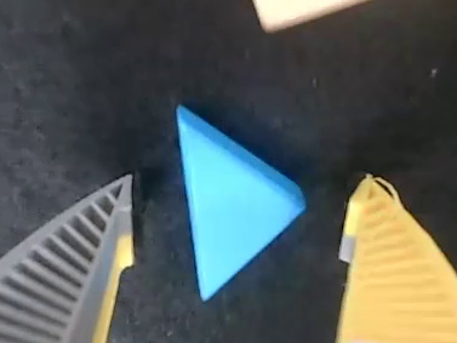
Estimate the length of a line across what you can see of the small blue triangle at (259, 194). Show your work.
Real size: about 2.6 cm
Endpoints: (188, 203), (300, 189)
Apparent size = sqrt((300 - 188)^2 + (203 - 189)^2) = 113 px
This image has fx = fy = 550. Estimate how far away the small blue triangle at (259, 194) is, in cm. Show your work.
Distance from the camera = focal length * real size / apparent size = 550 * 2.6 / 113 = 12.7 cm
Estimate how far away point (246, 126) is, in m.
0.120
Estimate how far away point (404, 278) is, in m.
0.094
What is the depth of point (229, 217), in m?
0.120
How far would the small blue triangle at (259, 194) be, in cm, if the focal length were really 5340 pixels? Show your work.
Distance from the camera = focal length * real size / apparent size = 5340 * 2.6 / 113 = 122.9 cm
